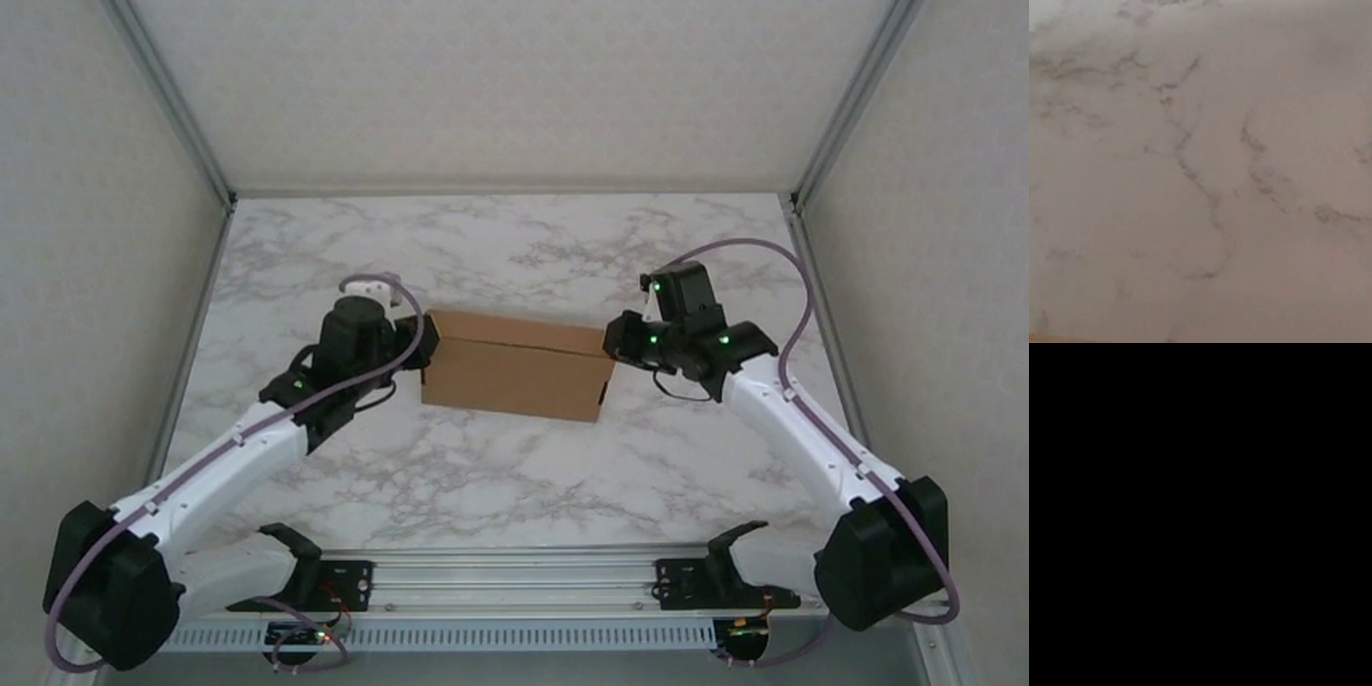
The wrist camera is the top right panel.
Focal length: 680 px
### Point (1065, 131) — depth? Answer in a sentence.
I'd say 0.367 m.

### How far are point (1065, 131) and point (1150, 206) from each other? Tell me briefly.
Roughly 0.073 m in a straight line.

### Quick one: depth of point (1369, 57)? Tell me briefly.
Around 0.270 m.

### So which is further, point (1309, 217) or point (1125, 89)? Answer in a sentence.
Point (1125, 89) is farther.

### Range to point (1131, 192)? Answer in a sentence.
Its depth is about 0.333 m.

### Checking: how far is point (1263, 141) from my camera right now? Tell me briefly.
0.293 m or so.

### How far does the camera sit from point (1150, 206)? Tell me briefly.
Around 0.324 m.

